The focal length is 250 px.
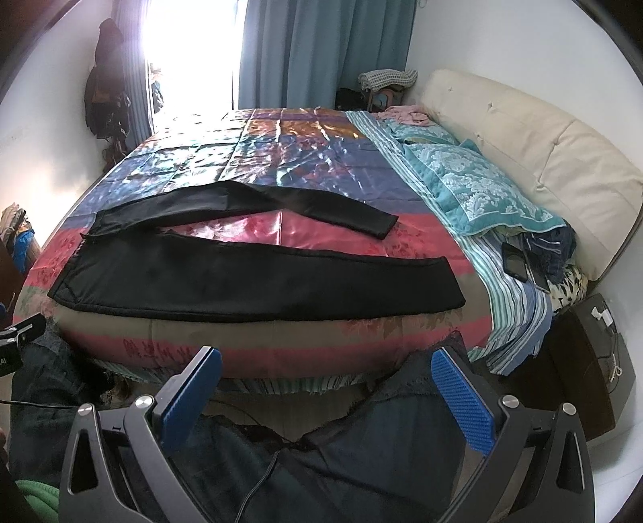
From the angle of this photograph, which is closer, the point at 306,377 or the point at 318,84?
the point at 306,377

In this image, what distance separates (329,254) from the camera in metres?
0.479

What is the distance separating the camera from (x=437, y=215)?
0.666 m

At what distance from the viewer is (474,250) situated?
1.844 feet

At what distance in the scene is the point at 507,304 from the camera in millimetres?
450

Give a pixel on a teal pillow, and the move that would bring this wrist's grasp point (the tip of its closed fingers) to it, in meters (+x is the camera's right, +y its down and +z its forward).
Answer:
[474, 189], offset (0.459, -0.302, 0.504)

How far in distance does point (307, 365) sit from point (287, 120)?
4.490ft

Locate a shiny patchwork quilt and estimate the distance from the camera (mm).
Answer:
(257, 161), 788 mm

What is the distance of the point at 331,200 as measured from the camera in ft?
2.072

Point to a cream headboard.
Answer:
[542, 153]

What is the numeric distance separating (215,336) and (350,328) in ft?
0.704

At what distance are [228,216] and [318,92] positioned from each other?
2186 millimetres

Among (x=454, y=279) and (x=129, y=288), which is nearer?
(x=129, y=288)

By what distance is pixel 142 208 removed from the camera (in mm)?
532

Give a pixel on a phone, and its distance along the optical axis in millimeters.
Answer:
(515, 262), 534 millimeters

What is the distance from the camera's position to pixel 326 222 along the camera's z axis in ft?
1.869

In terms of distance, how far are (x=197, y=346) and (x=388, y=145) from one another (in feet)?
3.787

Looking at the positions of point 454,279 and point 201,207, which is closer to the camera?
point 454,279

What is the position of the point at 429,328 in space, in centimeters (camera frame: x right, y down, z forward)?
(18.9, 9.6, 41.3)

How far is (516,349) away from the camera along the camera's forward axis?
1.665 ft

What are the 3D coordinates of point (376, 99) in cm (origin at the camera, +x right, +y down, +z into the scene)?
(50.2, -175.8, 196.7)
